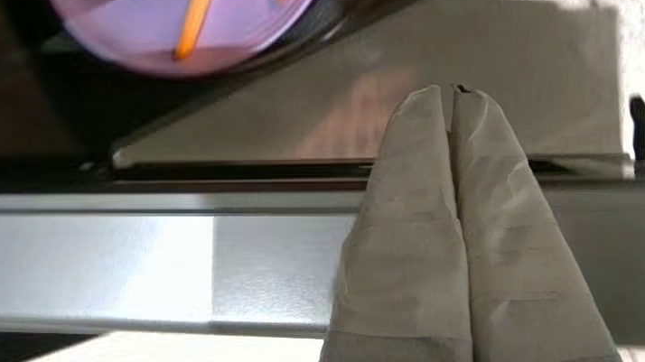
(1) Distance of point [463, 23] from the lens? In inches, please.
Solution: Roughly 15.2 inches.
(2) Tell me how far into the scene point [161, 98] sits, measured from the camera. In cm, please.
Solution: Approximately 45.4 centimeters.
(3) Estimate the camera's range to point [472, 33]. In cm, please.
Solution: Approximately 38.5 centimeters.
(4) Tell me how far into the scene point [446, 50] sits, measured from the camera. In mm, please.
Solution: Point [446, 50] sits about 392 millimeters away.
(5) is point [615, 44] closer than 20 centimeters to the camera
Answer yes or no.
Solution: no
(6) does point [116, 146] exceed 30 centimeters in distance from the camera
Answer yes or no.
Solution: yes
